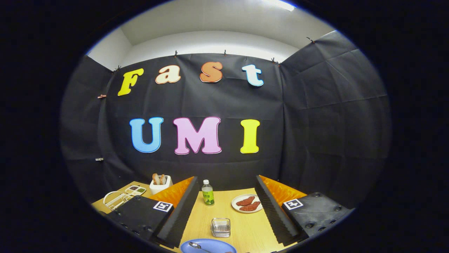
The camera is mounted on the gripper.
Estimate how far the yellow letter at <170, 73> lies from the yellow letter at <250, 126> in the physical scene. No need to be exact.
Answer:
86 cm
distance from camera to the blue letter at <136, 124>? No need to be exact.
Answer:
69 cm
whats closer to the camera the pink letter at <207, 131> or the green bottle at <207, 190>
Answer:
the green bottle
